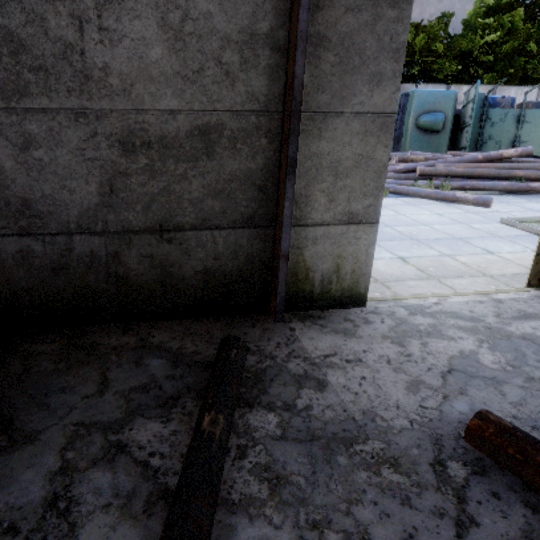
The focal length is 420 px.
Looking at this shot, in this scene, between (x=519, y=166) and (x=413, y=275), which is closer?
(x=413, y=275)

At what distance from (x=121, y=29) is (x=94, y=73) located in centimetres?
50

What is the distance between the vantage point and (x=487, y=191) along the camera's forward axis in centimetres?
1469

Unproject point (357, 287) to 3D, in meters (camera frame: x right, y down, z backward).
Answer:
(1.12, 0.22, -5.91)

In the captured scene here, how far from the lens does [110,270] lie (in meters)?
4.78

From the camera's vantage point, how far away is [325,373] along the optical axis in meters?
4.54

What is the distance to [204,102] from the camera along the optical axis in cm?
442

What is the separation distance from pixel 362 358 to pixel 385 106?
2.88 m

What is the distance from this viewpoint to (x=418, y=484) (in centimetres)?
337

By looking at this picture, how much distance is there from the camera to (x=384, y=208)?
40.0 ft

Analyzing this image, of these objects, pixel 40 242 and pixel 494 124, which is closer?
pixel 40 242

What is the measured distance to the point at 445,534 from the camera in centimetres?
303

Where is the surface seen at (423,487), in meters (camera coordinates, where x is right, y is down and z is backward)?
(1.08, 1.57, -3.36)

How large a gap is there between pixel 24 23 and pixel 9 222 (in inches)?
78.3

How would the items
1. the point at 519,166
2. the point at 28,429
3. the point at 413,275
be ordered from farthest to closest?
the point at 519,166 > the point at 413,275 > the point at 28,429

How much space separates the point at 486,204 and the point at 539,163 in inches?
180

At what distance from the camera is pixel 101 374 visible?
4119 millimetres

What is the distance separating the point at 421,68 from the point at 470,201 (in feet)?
52.1

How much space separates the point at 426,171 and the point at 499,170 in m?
2.33

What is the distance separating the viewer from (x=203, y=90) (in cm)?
437

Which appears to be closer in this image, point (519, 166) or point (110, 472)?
point (110, 472)

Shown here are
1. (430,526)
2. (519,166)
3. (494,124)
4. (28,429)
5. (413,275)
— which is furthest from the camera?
(494,124)

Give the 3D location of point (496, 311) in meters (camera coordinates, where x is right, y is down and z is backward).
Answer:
(3.00, 0.54, -6.30)
